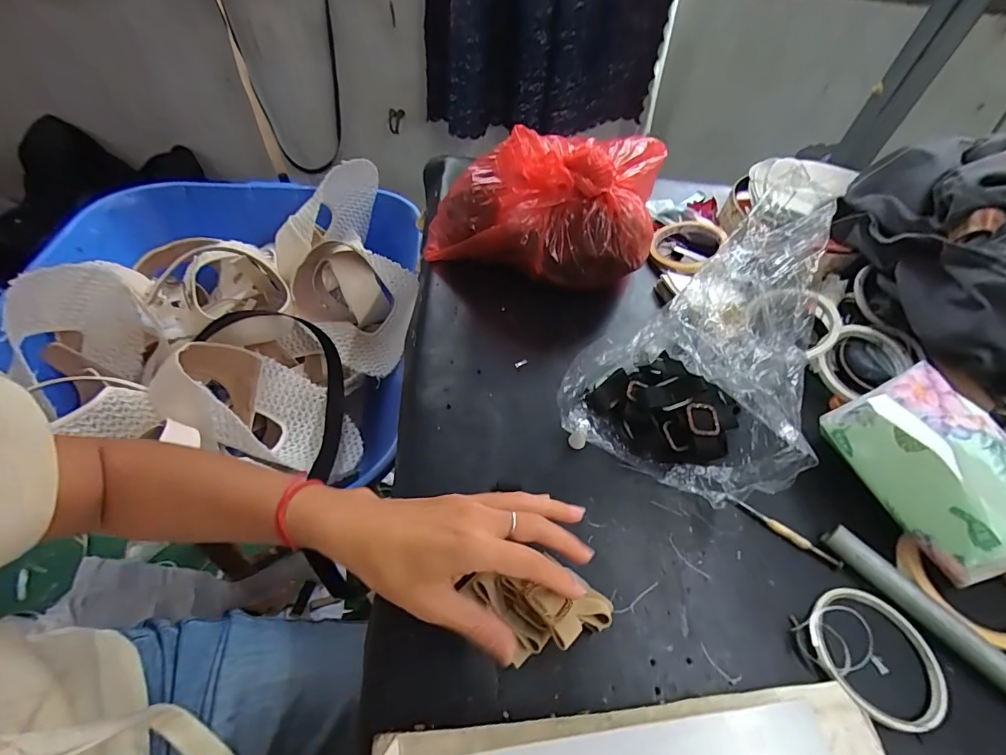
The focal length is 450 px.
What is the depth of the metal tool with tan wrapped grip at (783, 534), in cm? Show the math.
Opposite edges: (732, 499), (841, 567)
Physical size: about 10.6 cm
Size in pixels = sqrt((841 - 732)^2 + (567 - 499)^2) = 128 px
Distance from the camera = focal length * physical size / size in pixels = 450 * 10.6 / 128 = 37.3 cm
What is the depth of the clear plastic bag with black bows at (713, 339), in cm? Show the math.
Opposite edges: (569, 442), (834, 208)
Physical size: about 31.4 cm
Size in pixels = sqrt((834 - 569)^2 + (442 - 208)^2) = 354 px
Distance from the camera = focal length * physical size / size in pixels = 450 * 31.4 / 354 = 39.9 cm
